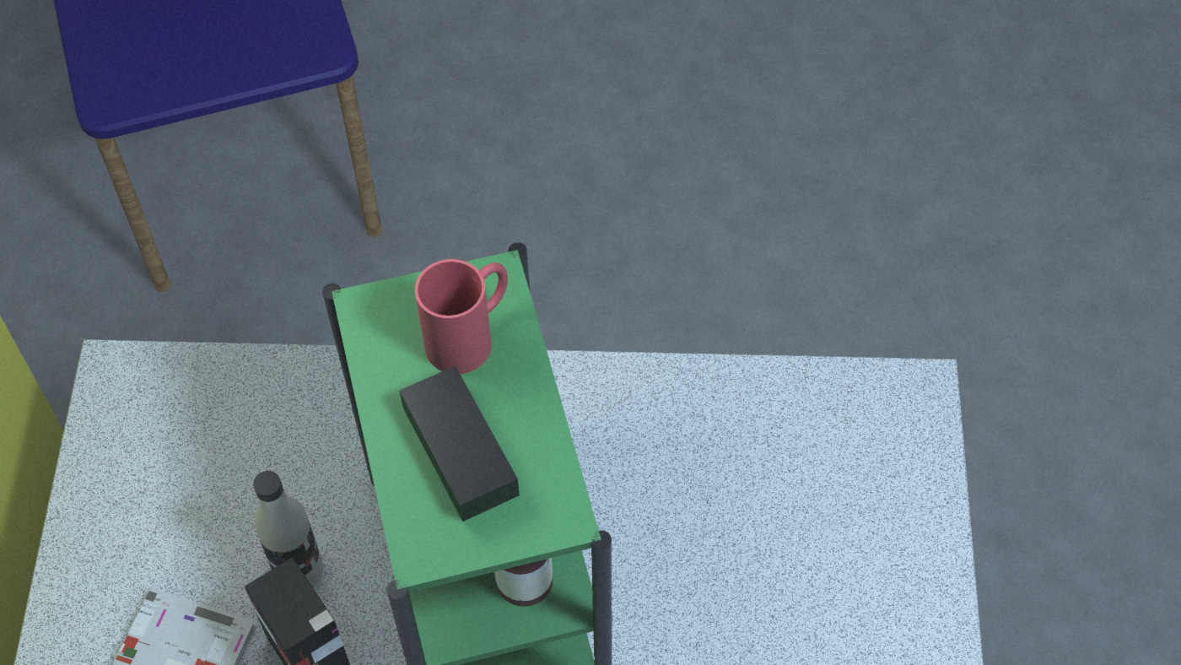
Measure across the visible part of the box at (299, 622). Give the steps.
Actual size ≈ 7.2 cm
Endpoints: (269, 642), (325, 607)
Size in the image = √((325 − 269)² + (642 − 607)²) = 66 px
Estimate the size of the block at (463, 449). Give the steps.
Actual size ≈ 14.8 cm
Endpoints: (426, 378), (493, 506)
Size in the image = √((493 − 426)² + (506 − 378)²) = 144 px
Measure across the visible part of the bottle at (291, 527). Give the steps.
Actual size ≈ 5.8 cm
Endpoints: (259, 538), (309, 521)
Size in the image = √((309 − 259)² + (538 − 521)²) = 53 px
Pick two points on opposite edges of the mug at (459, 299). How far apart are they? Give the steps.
Actual size ≈ 10.6 cm
Endpoints: (454, 365), (463, 261)
Size in the image = √((463 − 454)² + (365 − 261)²) = 104 px
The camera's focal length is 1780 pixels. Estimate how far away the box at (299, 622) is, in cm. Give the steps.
Depth = focal length × actual size ÷ size in the image = 1780 × 7.2 ÷ 66 = 194.2 cm
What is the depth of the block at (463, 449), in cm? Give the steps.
Depth = focal length × actual size ÷ size in the image = 1780 × 14.8 ÷ 144 = 182.9 cm
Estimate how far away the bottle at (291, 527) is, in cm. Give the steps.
Depth = focal length × actual size ÷ size in the image = 1780 × 5.8 ÷ 53 = 194.8 cm
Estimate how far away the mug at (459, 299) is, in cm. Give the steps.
Depth = focal length × actual size ÷ size in the image = 1780 × 10.6 ÷ 104 = 181.4 cm
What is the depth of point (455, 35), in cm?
339.1
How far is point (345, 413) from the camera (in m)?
2.26
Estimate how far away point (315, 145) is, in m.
3.26
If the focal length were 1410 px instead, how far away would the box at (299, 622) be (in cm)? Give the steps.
Depth = focal length × actual size ÷ size in the image = 1410 × 7.2 ÷ 66 = 153.8 cm
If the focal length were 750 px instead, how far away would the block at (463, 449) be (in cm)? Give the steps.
Depth = focal length × actual size ÷ size in the image = 750 × 14.8 ÷ 144 = 77.1 cm
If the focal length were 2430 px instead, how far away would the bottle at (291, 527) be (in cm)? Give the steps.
Depth = focal length × actual size ÷ size in the image = 2430 × 5.8 ÷ 53 = 265.9 cm
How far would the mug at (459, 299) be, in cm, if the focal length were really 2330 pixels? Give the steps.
Depth = focal length × actual size ÷ size in the image = 2330 × 10.6 ÷ 104 = 237.5 cm
